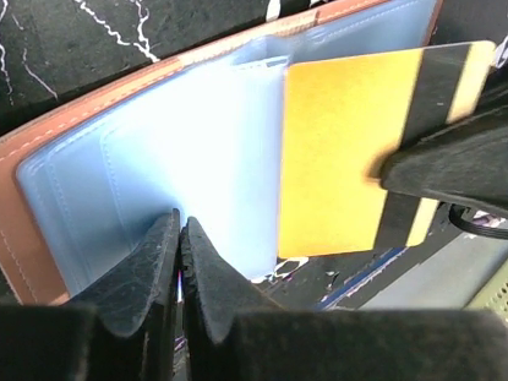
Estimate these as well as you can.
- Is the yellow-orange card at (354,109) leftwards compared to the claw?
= no
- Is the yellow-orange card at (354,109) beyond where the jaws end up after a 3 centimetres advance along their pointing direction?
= no
